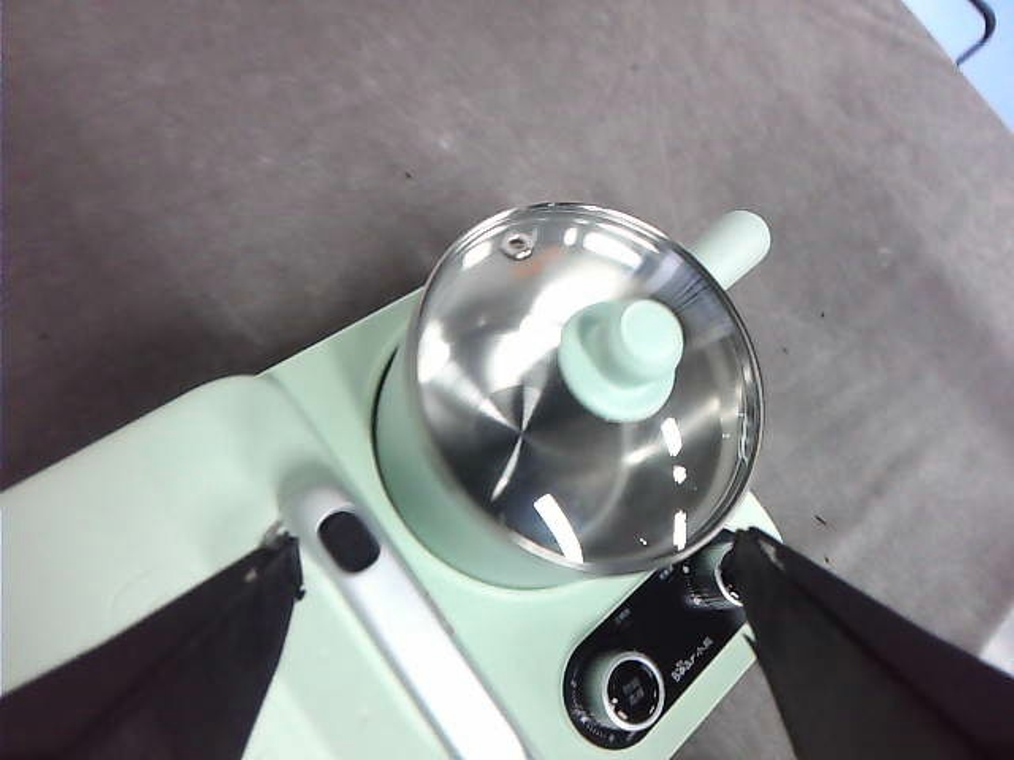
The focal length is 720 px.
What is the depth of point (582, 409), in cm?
27.5
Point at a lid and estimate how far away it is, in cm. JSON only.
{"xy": [582, 363], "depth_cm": 26.9}
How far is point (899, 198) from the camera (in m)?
0.623
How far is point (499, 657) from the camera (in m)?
0.328
